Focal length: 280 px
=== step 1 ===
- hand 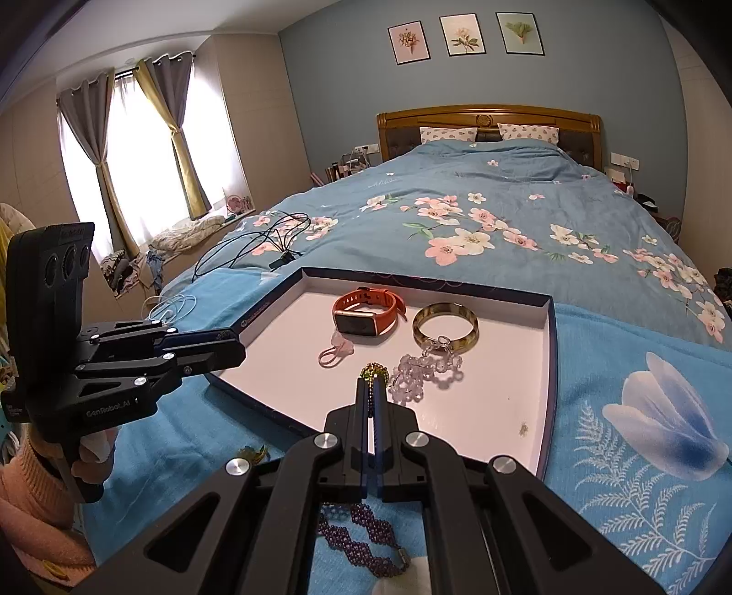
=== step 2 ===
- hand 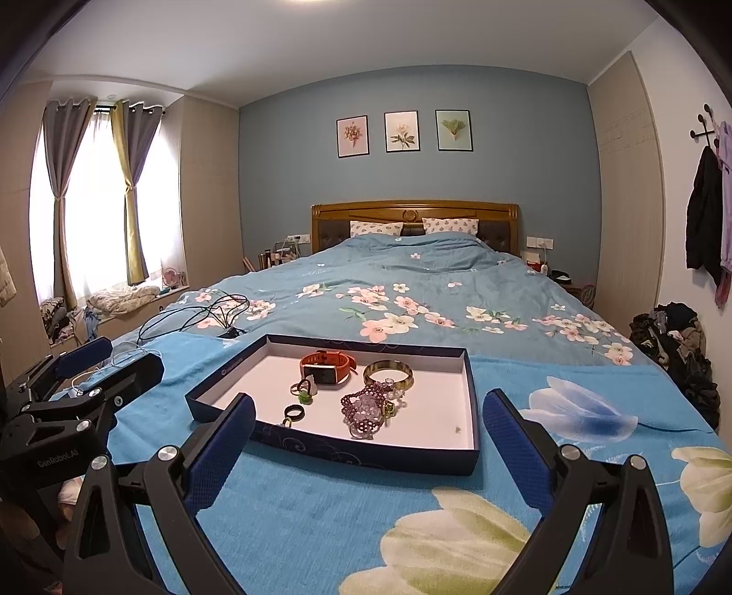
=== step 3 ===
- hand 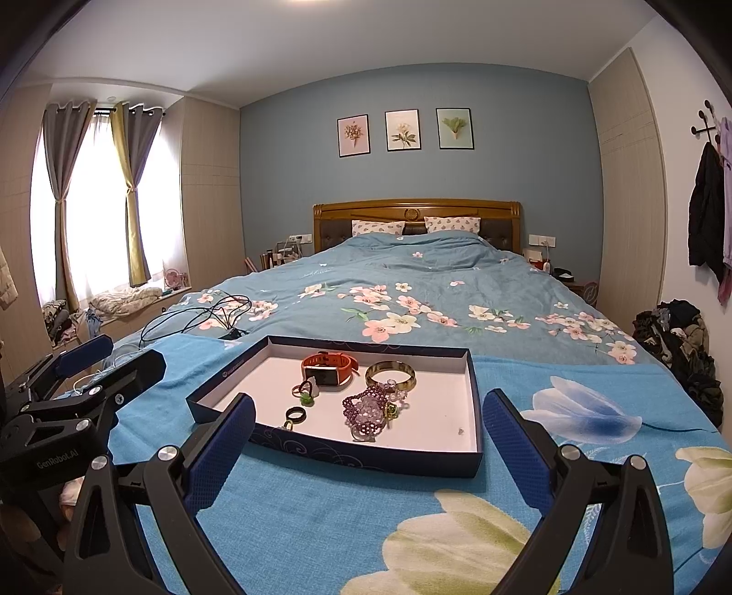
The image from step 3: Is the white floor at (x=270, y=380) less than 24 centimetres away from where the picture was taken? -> no
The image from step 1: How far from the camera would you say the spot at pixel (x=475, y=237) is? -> 53.0 centimetres
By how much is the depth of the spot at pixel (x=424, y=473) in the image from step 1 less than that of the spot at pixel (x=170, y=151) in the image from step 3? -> 172.4 centimetres
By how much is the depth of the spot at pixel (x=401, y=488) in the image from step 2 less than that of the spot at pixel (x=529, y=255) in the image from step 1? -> 28.2 centimetres
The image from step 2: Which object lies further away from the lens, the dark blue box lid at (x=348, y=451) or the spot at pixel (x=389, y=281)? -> the spot at pixel (x=389, y=281)
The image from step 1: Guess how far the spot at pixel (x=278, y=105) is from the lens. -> 208.3 centimetres
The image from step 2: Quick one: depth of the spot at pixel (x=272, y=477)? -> 20.1 centimetres
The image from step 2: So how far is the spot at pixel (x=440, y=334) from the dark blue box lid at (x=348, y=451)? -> 45.4 centimetres
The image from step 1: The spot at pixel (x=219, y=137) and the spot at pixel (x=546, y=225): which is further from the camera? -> the spot at pixel (x=219, y=137)
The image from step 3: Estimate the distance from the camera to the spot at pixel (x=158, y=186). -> 187.3 centimetres
